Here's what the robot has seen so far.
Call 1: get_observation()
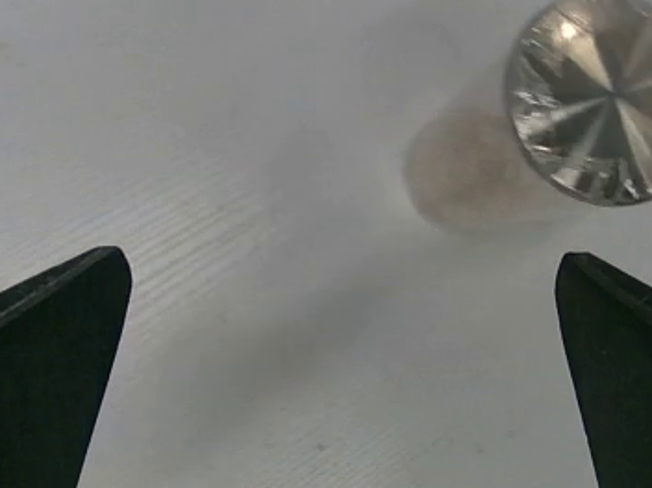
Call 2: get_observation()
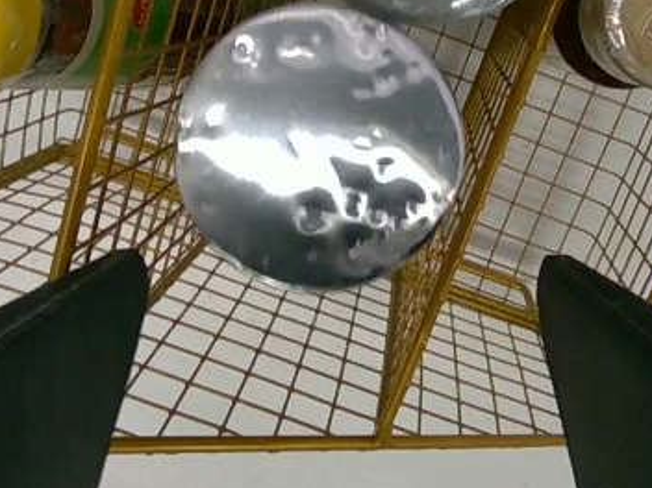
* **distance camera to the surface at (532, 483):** 37.9 cm
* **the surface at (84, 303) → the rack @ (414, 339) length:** 9.2 cm
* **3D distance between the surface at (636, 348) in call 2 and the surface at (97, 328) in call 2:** 8.7 cm
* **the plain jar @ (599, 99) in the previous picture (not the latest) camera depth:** 21.0 cm
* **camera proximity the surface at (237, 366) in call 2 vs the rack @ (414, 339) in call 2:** The rack @ (414, 339) in call 2
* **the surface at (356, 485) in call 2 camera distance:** 39.2 cm
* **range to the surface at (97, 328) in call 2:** 12.8 cm
